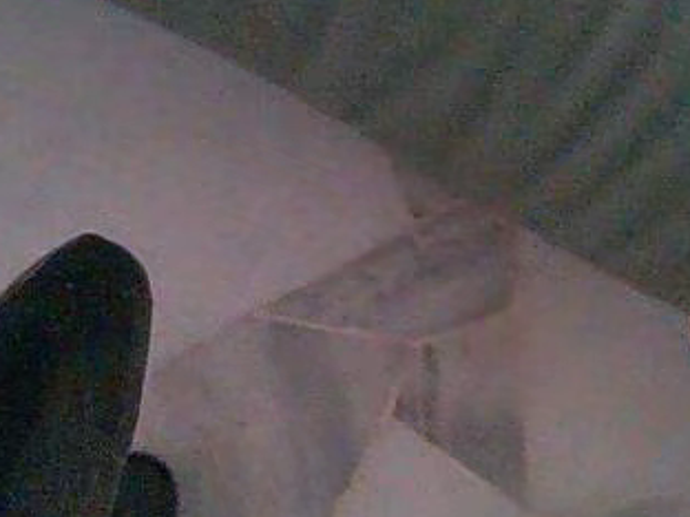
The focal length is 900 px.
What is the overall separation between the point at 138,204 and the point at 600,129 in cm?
46.5

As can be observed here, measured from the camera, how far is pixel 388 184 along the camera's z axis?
71.5 centimetres

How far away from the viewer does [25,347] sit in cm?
7.6

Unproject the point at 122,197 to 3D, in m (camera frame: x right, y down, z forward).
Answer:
(-0.162, -0.046, 0.665)

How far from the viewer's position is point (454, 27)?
0.244 m

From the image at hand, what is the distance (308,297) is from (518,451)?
7.81 inches

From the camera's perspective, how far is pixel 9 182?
25.81 inches

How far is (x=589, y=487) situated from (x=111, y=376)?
0.662 metres

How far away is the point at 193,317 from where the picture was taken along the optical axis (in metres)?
0.692

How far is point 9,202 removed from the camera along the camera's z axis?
0.655 m

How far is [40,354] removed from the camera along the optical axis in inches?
2.98

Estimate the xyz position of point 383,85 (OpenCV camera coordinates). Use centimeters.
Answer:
(1.2, -5.3, 27.4)

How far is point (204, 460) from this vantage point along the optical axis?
65.3 centimetres

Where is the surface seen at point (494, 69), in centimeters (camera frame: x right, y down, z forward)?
(4.2, -5.3, 25.2)

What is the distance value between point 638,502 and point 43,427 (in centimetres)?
69.4

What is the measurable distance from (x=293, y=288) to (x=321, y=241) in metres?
0.043

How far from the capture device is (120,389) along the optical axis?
9.3 cm

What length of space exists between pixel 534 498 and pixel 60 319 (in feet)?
2.154
